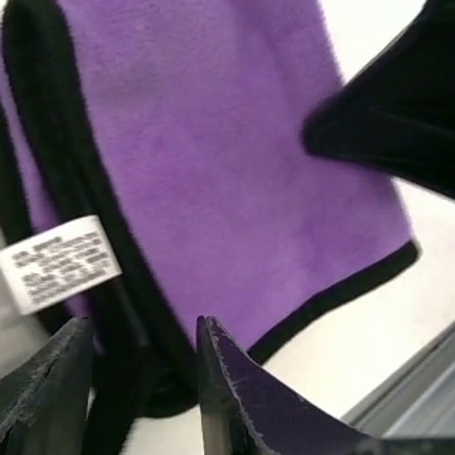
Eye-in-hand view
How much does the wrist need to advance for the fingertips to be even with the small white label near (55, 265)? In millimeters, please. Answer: Around 24 mm forward.
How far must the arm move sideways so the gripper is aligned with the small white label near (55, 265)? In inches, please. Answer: My estimate is 1.1 in left.
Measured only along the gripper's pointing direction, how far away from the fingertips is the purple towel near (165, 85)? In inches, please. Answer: Something like 3.6 in.
